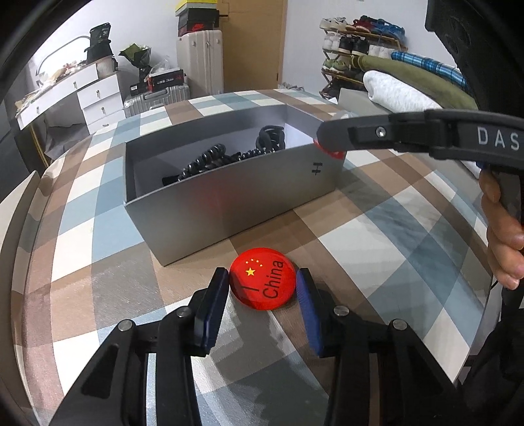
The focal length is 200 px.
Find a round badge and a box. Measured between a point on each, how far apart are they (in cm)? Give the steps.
Round badge: pixel (261, 274), depth ≈ 12.1 cm
Box: pixel (179, 218), depth ≈ 11.6 cm
Offset in the image plane ≈ 6.1 cm
Depth offset = 12.1 - 11.6 = 0.5 cm
Straight-line distance = sqrt(offset in the image plane^2 + depth offset^2) = sqrt(6.1^2 + 0.5^2) = 6.1 cm
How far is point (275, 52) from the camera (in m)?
1.703
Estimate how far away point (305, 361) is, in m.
0.100
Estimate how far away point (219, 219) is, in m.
0.138
